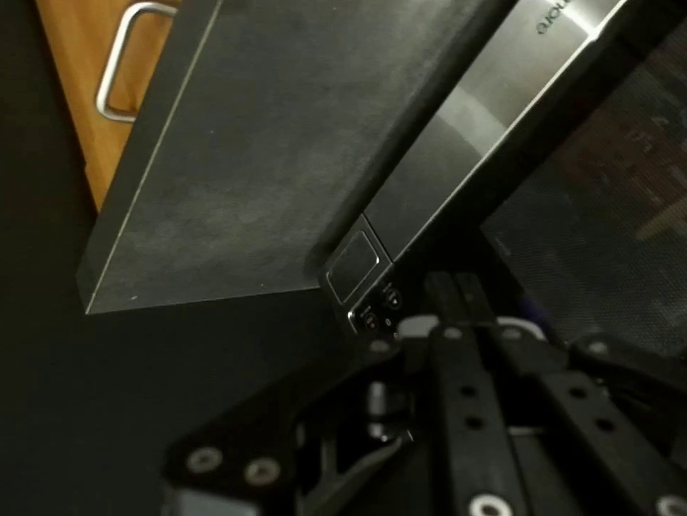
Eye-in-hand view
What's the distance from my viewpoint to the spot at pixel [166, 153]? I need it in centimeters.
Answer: 33.9 centimetres
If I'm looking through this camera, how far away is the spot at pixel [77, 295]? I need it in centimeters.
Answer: 46.0 centimetres
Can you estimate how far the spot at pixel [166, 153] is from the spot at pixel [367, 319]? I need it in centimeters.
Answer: 22.7 centimetres
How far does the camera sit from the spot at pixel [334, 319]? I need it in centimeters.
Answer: 60.2 centimetres
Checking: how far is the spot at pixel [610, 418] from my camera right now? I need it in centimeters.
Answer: 8.9 centimetres
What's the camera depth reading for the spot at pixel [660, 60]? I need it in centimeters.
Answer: 27.1 centimetres
